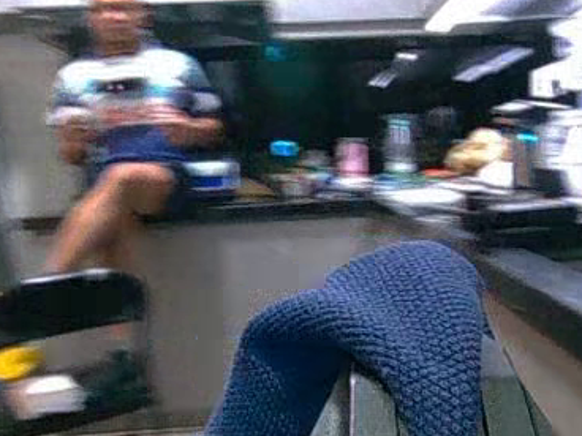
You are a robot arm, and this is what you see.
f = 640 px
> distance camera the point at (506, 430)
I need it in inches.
Along the camera's viewing axis, the point at (506, 430) is 2.9 in out.
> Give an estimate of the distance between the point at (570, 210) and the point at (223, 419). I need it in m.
From the point at (570, 210) to the point at (223, 419) it is 0.921 m.
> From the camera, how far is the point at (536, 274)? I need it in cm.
The z-distance from the camera to the point at (536, 274) is 72.3 cm.
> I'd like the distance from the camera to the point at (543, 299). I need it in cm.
From the lens, the point at (543, 299) is about 62.9 cm away.
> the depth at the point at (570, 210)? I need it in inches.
The depth of the point at (570, 210) is 36.1 in.
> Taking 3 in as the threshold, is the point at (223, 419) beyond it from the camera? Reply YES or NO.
YES
